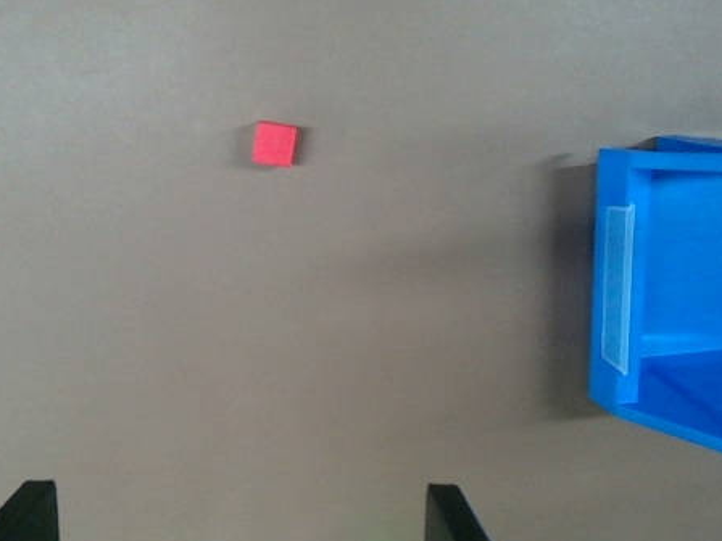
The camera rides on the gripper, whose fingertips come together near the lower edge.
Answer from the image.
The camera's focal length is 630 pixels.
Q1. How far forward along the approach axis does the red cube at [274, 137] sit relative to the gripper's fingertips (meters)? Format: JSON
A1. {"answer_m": 0.410}

